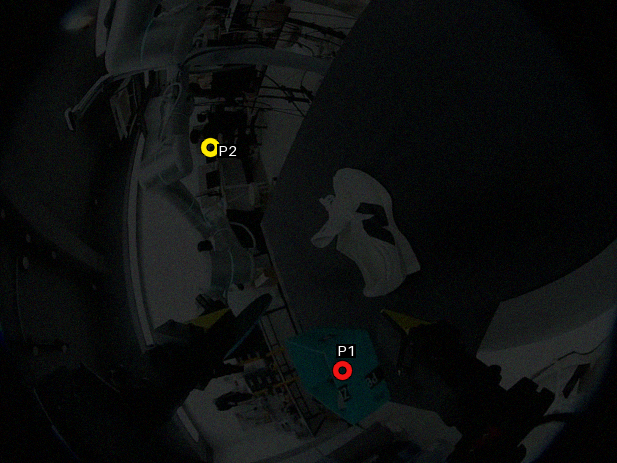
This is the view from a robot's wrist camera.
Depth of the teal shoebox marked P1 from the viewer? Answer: 0.46 metres
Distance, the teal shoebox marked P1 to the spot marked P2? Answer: 4.19 metres
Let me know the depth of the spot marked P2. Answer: 3.45 metres
